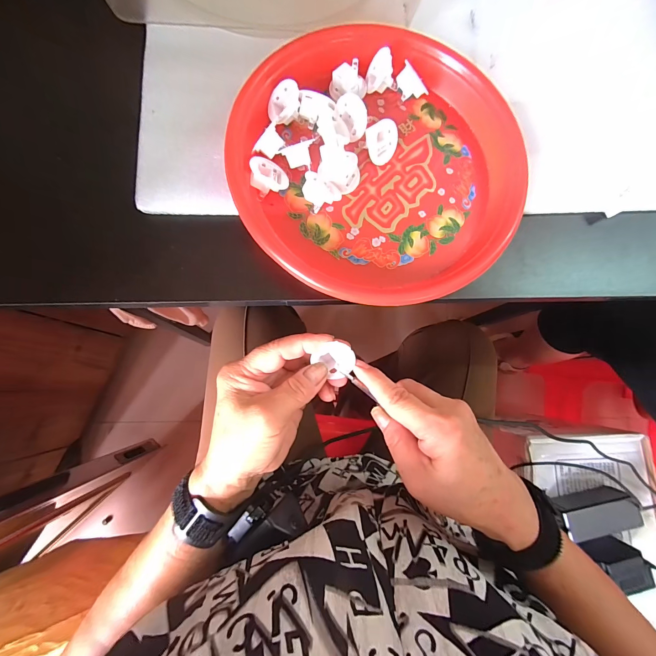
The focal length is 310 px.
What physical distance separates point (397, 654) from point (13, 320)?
2.534ft

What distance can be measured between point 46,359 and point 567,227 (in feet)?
3.001

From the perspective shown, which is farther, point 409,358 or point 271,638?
point 409,358

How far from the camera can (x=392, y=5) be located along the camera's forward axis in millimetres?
290

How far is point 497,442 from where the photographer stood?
2.009 ft

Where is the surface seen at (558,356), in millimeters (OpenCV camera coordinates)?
(595, 75, 810)

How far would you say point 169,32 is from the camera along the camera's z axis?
0.282 metres

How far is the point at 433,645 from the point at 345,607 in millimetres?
47

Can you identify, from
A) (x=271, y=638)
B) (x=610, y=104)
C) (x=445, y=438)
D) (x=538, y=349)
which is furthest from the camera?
(x=538, y=349)

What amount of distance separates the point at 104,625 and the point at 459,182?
44.0 cm

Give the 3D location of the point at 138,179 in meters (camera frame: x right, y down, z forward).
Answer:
(-0.154, -0.121, 0.255)

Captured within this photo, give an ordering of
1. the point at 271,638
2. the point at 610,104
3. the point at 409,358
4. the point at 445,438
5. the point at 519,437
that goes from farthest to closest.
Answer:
the point at 519,437 → the point at 409,358 → the point at 610,104 → the point at 445,438 → the point at 271,638

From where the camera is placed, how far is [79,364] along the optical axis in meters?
0.755

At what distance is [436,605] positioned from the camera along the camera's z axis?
178mm

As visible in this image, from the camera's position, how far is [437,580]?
0.621 ft

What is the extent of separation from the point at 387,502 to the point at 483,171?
30.1 cm

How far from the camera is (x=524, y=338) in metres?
0.895

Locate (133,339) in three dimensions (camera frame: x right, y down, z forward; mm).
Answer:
(-561, 32, 905)

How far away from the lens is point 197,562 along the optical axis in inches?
9.25

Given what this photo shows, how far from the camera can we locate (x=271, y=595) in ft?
0.568

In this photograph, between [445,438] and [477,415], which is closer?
[445,438]

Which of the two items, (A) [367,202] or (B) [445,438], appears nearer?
(B) [445,438]

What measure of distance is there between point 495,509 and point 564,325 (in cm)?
62.5
